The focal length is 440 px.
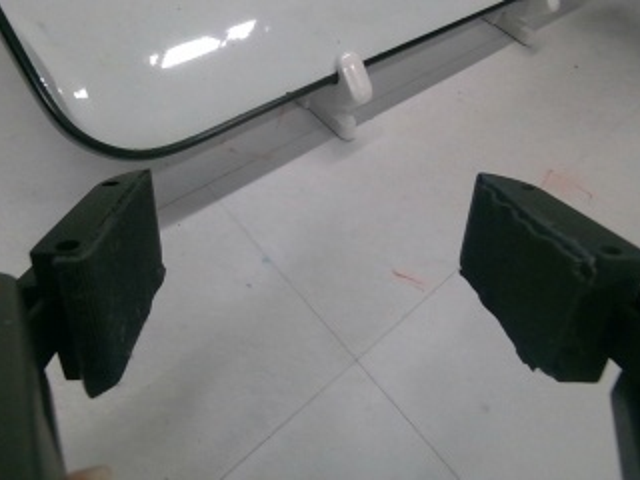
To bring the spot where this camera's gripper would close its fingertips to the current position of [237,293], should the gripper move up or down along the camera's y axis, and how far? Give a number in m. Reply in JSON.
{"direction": "down", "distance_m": 0.024}

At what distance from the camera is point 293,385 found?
14.3cm

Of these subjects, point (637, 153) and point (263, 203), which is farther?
point (637, 153)

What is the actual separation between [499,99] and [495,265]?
191mm

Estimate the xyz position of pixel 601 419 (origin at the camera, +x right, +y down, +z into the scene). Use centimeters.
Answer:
(10.1, 6.5, 16.4)

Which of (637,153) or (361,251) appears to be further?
(637,153)

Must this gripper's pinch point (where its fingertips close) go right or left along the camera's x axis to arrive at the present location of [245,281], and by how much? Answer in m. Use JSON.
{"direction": "left", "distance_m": 0.024}

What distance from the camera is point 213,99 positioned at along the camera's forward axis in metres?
0.155

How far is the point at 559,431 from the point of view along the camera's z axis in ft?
0.516

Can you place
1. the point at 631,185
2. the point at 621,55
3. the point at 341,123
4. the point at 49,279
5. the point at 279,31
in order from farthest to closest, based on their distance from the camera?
the point at 621,55 > the point at 631,185 > the point at 341,123 > the point at 279,31 > the point at 49,279

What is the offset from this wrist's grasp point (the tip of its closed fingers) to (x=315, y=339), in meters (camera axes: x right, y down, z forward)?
(0.002, 0.040, 0.046)

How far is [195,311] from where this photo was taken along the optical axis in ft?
0.488

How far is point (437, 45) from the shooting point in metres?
0.274

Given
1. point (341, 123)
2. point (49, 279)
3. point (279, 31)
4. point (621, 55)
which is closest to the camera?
point (49, 279)

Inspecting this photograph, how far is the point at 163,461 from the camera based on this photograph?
0.402ft

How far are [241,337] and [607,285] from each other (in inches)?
4.21

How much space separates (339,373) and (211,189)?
0.089m

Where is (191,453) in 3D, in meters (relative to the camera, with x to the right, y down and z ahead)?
(-0.038, 0.063, 0.125)

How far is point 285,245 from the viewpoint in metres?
0.172

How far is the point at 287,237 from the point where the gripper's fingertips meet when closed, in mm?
67

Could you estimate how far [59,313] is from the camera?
72 millimetres

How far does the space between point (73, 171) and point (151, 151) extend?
49 millimetres

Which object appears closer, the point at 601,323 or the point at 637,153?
the point at 601,323

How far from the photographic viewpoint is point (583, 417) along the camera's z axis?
0.532 feet

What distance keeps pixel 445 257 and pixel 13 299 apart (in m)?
0.158

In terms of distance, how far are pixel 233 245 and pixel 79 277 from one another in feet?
0.320

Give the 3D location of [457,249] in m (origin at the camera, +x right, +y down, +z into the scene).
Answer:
(0.058, 0.004, 0.191)
